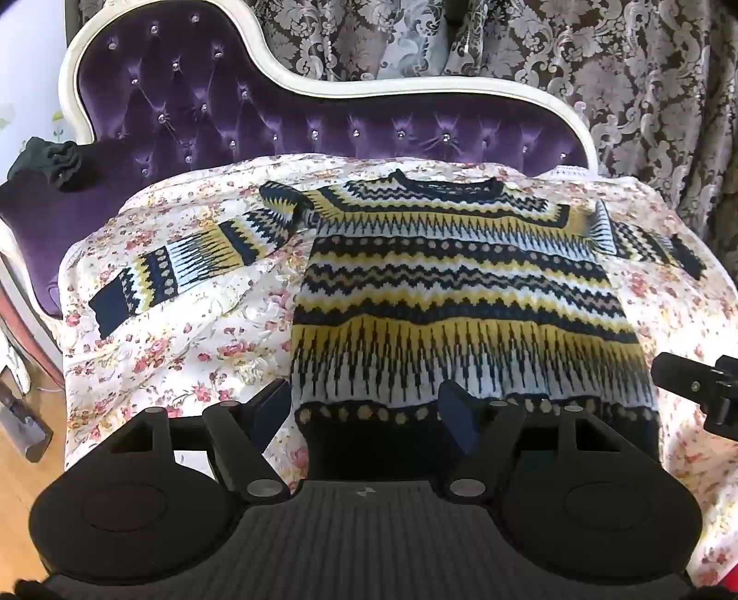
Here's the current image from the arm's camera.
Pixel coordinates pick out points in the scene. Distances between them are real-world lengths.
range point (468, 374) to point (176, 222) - 45.6 centimetres
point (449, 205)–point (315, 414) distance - 36.9 centimetres
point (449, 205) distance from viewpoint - 47.6 centimetres
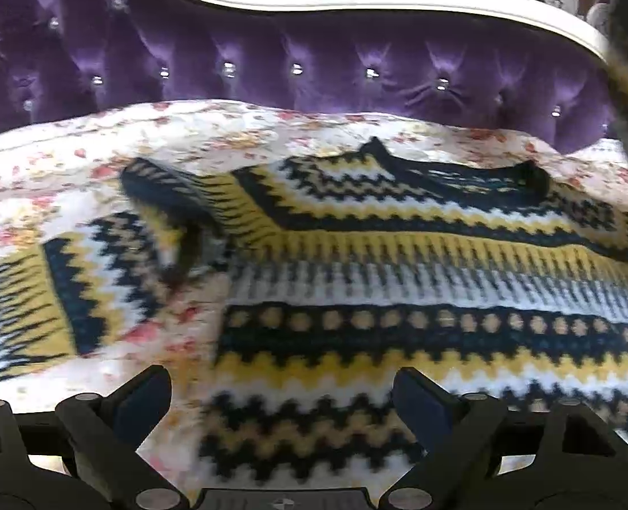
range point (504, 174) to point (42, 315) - 41.4 centimetres
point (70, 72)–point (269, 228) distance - 41.0 centimetres
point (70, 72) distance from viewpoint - 46.7 centimetres
